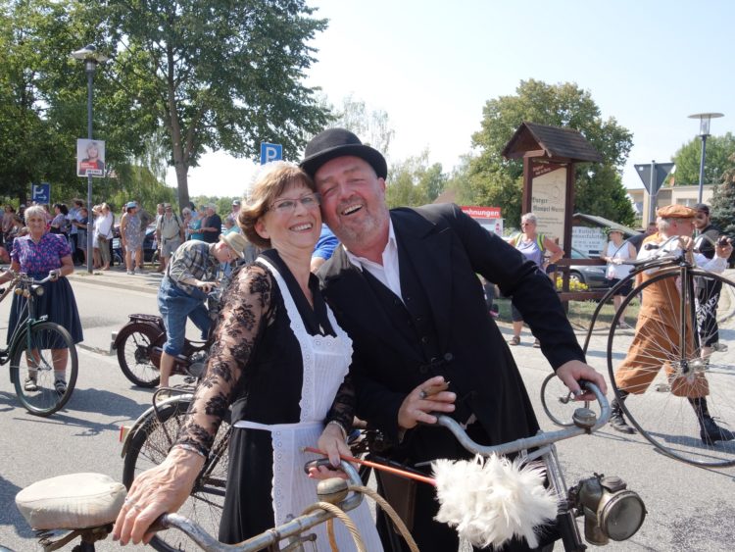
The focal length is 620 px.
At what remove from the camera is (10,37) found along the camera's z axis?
31.5m

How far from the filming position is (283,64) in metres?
25.4

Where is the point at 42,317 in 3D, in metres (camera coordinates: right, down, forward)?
(-3.26, 0.41, 6.25)

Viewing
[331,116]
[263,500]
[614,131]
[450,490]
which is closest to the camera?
[450,490]

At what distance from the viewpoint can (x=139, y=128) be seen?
84.1ft

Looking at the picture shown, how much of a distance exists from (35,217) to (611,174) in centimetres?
4069

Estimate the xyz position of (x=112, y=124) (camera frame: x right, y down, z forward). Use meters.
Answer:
(-10.79, -6.42, 26.28)

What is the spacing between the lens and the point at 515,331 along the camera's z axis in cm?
931

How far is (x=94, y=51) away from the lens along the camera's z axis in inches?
691

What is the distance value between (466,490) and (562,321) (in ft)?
3.57

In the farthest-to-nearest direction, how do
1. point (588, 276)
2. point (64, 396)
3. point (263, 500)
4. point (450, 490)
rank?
1. point (588, 276)
2. point (64, 396)
3. point (263, 500)
4. point (450, 490)

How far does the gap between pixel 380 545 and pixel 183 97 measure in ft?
84.7

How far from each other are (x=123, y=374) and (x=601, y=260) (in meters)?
7.81

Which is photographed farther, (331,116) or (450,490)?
(331,116)

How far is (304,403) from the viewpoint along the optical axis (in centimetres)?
200

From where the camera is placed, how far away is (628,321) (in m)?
11.4

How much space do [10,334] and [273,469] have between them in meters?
5.83

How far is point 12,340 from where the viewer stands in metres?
6.35

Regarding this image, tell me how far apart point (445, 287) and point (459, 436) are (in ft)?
2.01

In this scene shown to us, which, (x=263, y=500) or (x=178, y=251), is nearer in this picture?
(x=263, y=500)

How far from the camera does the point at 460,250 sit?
7.73 feet

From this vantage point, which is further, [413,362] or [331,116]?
[331,116]

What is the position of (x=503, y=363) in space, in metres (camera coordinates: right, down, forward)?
(0.51, 0.33, 2.32)
